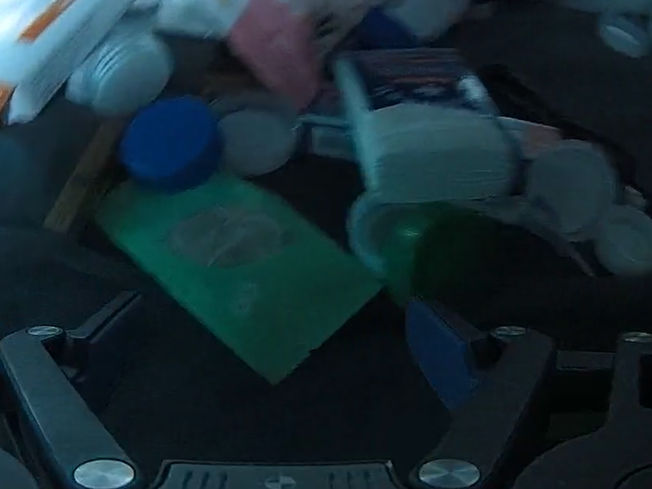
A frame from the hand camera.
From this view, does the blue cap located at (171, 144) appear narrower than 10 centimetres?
Yes.
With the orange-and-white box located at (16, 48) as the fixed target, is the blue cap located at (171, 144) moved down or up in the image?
Up.
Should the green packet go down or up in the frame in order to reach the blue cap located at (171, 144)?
Up.
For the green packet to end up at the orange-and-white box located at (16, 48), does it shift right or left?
Left.
